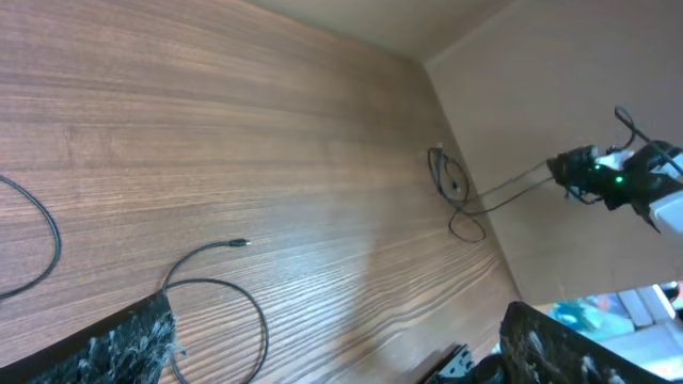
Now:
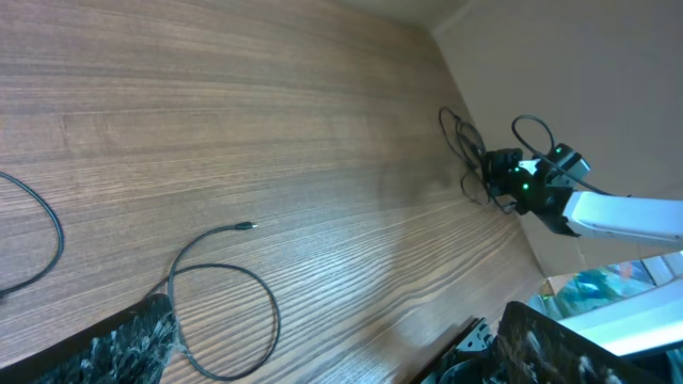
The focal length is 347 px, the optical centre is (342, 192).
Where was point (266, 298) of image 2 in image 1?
[255, 315]
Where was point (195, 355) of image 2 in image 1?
[182, 371]
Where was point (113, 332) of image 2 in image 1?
on the gripper
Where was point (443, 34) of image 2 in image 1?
[434, 69]
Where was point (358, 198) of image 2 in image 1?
[348, 221]
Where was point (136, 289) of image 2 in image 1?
[128, 301]
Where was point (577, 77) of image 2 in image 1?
[558, 116]
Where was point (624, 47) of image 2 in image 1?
[600, 92]
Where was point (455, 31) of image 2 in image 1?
[445, 66]
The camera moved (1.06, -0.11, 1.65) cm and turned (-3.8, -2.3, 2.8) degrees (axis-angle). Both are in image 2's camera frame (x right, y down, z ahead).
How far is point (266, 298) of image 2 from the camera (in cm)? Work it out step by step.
In image 1: (255, 315)
Lens distortion: small
With the camera's turn undone = (255, 315) rotated by (3.8, 2.3, -2.8) degrees = (277, 292)
Parallax in x = 277 - 266 = 11 px
Pixels from centre = 277 - 342 = -65 px
Depth = (focal length × move right - pixels from centre × move ahead) / parallax = (347 × 1.06 - (-65) × 1.65) / 11 = (367.82 - (-107.25)) / 11 = 475.07 / 11 = 43.2 cm
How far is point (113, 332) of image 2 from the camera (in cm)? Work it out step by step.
In image 1: it moves with the camera, so can't triangulate
Depth by eye ≈ 7.0 cm
